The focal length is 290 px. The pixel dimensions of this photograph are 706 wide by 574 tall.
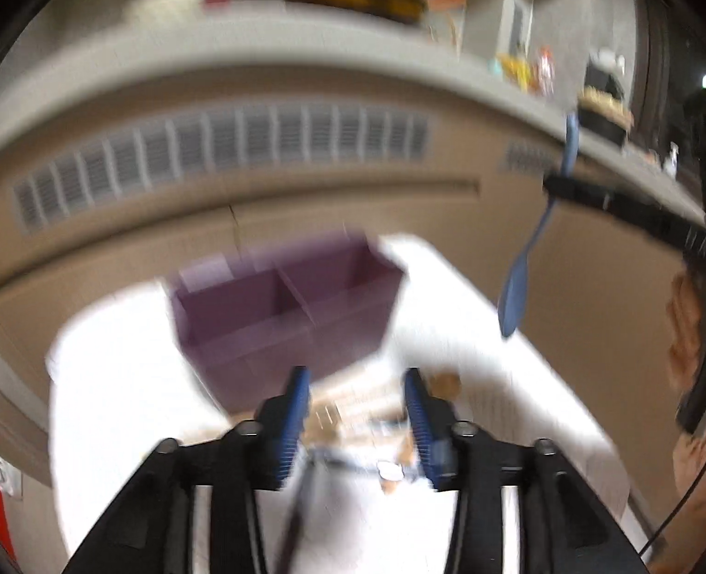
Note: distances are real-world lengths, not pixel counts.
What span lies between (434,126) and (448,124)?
3.0 centimetres

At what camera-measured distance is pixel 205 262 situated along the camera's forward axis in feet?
1.093

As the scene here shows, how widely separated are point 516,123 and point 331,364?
552 millimetres

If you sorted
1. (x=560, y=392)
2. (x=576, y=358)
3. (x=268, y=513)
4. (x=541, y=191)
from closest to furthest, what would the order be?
1. (x=268, y=513)
2. (x=560, y=392)
3. (x=541, y=191)
4. (x=576, y=358)

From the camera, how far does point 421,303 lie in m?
0.366

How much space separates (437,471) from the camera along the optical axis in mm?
66

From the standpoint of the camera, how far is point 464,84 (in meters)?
0.305

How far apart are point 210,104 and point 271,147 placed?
9.0cm

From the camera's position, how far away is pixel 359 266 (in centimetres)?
29.2

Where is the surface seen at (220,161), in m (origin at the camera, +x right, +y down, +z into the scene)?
(-0.144, -0.138, 0.265)

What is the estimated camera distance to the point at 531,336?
86.4cm

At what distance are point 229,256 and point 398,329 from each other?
23.4 centimetres

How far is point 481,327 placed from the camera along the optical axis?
346 mm

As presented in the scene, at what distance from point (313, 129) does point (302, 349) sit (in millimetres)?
247

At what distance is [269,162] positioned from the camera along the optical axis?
295mm

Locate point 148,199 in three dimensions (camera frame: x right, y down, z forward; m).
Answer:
(-0.224, -0.099, 0.243)

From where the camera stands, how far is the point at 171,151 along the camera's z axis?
0.228 meters

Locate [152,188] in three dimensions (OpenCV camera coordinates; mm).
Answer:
(-216, -110, 239)

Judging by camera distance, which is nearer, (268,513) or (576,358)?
(268,513)

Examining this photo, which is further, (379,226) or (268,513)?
(379,226)

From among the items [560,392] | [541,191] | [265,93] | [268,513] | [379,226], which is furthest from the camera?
[541,191]

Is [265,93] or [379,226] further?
[379,226]

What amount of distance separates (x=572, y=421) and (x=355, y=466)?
26.8 centimetres
